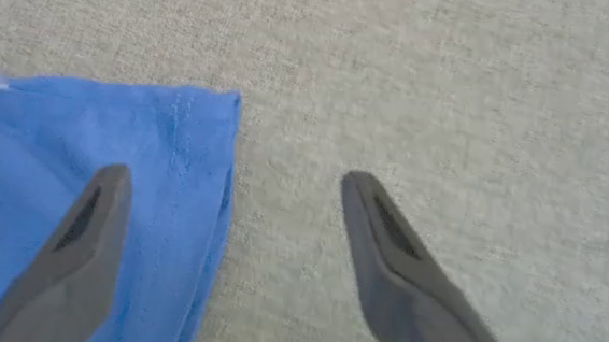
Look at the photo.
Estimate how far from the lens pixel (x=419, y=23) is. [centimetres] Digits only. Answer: 18.2
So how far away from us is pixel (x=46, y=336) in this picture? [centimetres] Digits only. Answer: 7.0
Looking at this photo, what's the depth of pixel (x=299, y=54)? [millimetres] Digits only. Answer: 175
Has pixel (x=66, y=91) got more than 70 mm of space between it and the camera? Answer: yes
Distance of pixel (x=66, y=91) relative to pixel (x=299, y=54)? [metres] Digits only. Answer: 0.076
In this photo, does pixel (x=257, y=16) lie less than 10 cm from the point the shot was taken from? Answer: no
